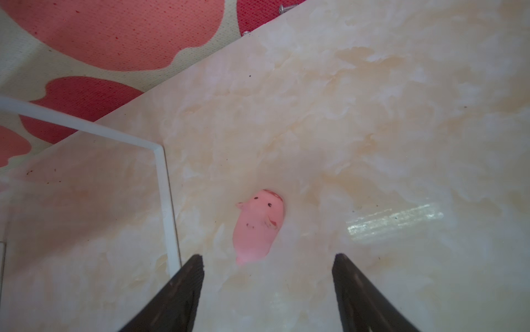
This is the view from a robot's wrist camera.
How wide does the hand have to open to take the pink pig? 31 mm
